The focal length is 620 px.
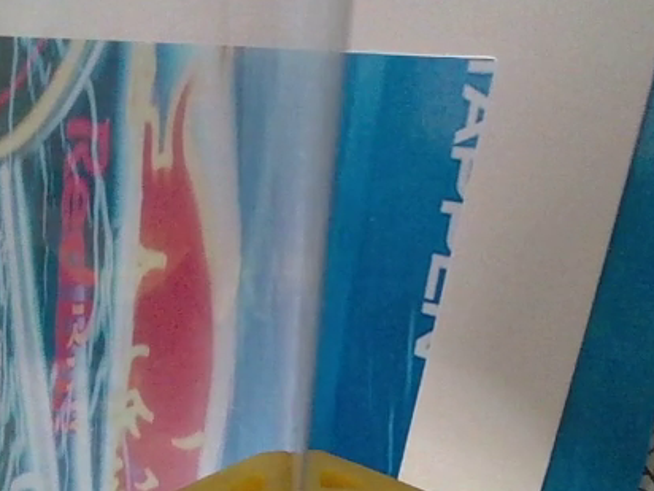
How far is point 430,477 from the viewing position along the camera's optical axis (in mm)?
118

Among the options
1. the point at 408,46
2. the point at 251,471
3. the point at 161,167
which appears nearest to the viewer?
the point at 251,471

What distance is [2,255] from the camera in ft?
0.722

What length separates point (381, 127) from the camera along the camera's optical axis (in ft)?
0.414

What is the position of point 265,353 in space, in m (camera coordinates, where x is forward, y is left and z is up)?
(0.142, 0.014, -0.025)

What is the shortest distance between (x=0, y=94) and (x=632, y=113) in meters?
0.216

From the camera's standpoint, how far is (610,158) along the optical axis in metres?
0.102

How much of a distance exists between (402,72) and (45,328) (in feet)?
0.482

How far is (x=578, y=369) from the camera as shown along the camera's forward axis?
104 millimetres

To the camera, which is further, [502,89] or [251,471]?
[502,89]

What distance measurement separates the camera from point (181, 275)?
0.160 m

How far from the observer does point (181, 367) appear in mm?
159

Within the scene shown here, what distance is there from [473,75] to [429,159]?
17 millimetres

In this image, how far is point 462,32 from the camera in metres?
0.117

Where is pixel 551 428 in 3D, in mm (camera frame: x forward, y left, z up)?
(106, -37, -31)

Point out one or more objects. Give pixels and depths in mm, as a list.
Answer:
- blue-edged sheet (635,264): 99 mm

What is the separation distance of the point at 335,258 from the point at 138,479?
90 millimetres

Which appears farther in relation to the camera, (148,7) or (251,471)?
(148,7)
